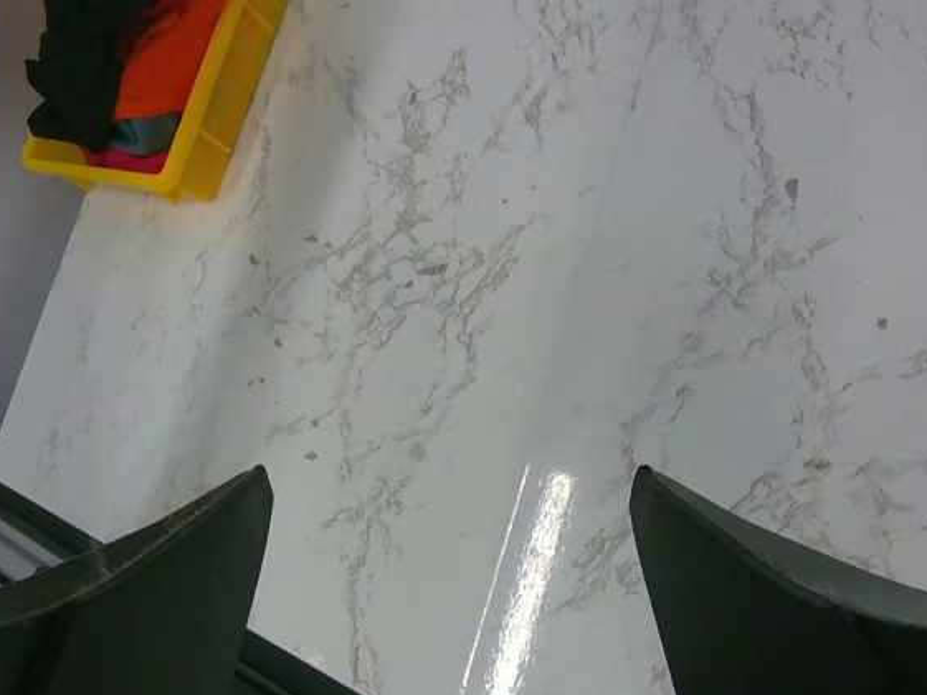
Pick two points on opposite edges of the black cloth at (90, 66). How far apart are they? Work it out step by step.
Physical size ≈ 6.7 cm
Opposite edges: (38, 51), (119, 75)
Size in the image = √((119 − 38)² + (75 − 51)²) = 84 px
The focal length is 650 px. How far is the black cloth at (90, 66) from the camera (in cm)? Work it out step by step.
Depth = focal length × physical size ÷ size in the image = 650 × 6.7 ÷ 84 = 51.8 cm
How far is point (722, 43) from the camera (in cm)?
41.5
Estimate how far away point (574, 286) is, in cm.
42.6
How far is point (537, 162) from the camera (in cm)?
45.8
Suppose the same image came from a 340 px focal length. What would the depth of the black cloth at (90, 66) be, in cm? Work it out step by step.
Depth = focal length × physical size ÷ size in the image = 340 × 6.7 ÷ 84 = 27.1 cm
